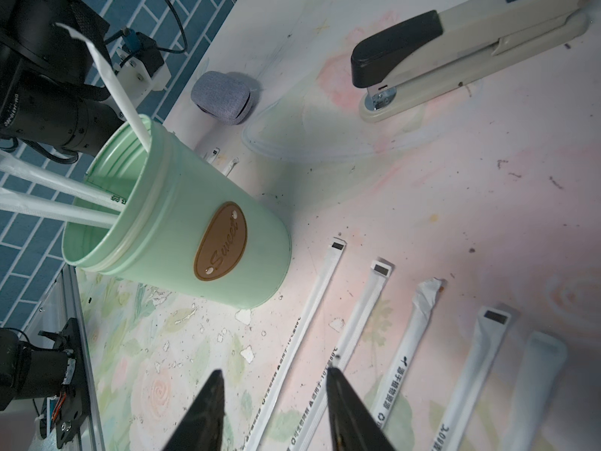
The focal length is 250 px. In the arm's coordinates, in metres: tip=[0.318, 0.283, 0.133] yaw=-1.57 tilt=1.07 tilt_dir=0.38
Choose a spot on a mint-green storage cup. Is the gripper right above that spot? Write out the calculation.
Mint-green storage cup: at (175, 191)
Spot straight below the gripper: (363, 379)
Offset right in the picture ≈ -0.056 m
Offset up in the picture ≈ 0.093 m
Picture right, in the arm's axes = (cos(yaw), sin(yaw)) = (cos(-1.57), sin(-1.57)) = (0.001, -1.000)
Picture up, in the arm's axes = (-sin(yaw), cos(yaw)) = (1.000, 0.001)
Move = offset right · picture right + offset up · picture up = -0.056 · (0.001, -1.000) + 0.093 · (1.000, 0.001) = (0.093, 0.056) m
Goal = tip + move = (0.318, 0.283) + (0.093, 0.056) = (0.411, 0.339) m
Distance to move = √(0.093² + 0.056²) = 0.109 m
Lined up (within 0.02 m)? 0.109 ≥ 0.02, so no
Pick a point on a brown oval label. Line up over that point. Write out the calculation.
Brown oval label: at (221, 251)
Spot straight below the gripper: (363, 379)
Offset right in the picture ≈ -0.064 m
Offset up in the picture ≈ 0.077 m
Picture right, in the arm's axes = (cos(yaw), sin(yaw)) = (cos(-1.57), sin(-1.57)) = (0.001, -1.000)
Picture up, in the arm's axes = (-sin(yaw), cos(yaw)) = (1.000, 0.001)
Move = offset right · picture right + offset up · picture up = -0.064 · (0.001, -1.000) + 0.077 · (1.000, 0.001) = (0.077, 0.064) m
Goal = tip + move = (0.318, 0.283) + (0.077, 0.064) = (0.395, 0.347) m
Distance to move = √(0.077² + 0.064²) = 0.100 m
Lined up before the move (within 0.02 m)? 0.100 ≥ 0.02, so no
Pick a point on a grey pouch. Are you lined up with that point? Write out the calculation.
Grey pouch: at (221, 94)
Spot straight below the gripper: (363, 379)
Offset right in the picture ≈ -0.143 m
Offset up in the picture ≈ 0.358 m
Picture right, in the arm's axes = (cos(yaw), sin(yaw)) = (cos(-1.57), sin(-1.57)) = (0.001, -1.000)
Picture up, in the arm's axes = (-sin(yaw), cos(yaw)) = (1.000, 0.001)
Move = offset right · picture right + offset up · picture up = -0.143 · (0.001, -1.000) + 0.358 · (1.000, 0.001) = (0.358, 0.143) m
Goal = tip + move = (0.318, 0.283) + (0.358, 0.143) = (0.676, 0.426) m
Distance to move = √(0.358² + 0.143²) = 0.386 m
Lined up (within 0.02 m)? 0.386 ≥ 0.02, so no
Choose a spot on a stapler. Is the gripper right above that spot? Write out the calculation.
Stapler: at (443, 49)
Spot straight below the gripper: (363, 379)
Offset right in the picture ≈ 0.108 m
Offset up in the picture ≈ 0.209 m
Picture right, in the arm's axes = (cos(yaw), sin(yaw)) = (cos(-1.57), sin(-1.57)) = (0.001, -1.000)
Picture up, in the arm's axes = (-sin(yaw), cos(yaw)) = (1.000, 0.001)
Move = offset right · picture right + offset up · picture up = 0.108 · (0.001, -1.000) + 0.209 · (1.000, 0.001) = (0.209, -0.108) m
Goal = tip + move = (0.318, 0.283) + (0.209, -0.108) = (0.527, 0.175) m
Distance to move = √(0.209² + (-0.108)²) = 0.235 m
Lined up (within 0.02 m)? 0.235 ≥ 0.02, so no
